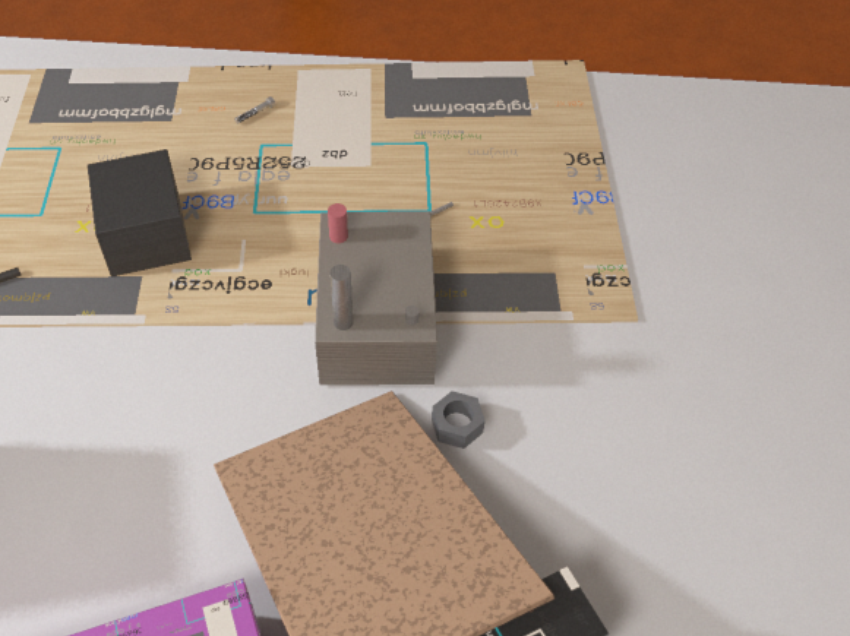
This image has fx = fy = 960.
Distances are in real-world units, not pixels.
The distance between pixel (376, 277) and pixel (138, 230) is 0.149 m.
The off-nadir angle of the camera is 36 degrees.
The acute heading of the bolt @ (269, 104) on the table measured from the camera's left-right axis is 42 degrees.
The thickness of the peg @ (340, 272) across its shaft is 0.011 m.
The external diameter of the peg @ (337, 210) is 0.011 m.
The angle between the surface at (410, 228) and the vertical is 90 degrees.
